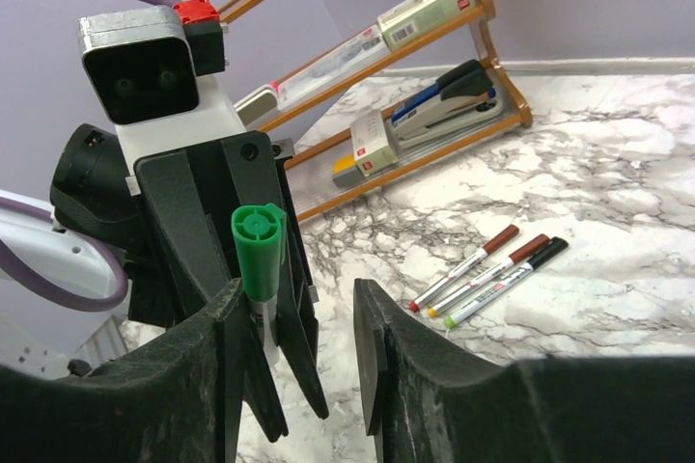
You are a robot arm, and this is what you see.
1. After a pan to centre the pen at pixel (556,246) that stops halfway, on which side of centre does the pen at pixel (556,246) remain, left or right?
right
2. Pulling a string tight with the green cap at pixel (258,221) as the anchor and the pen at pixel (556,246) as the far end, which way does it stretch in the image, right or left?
right
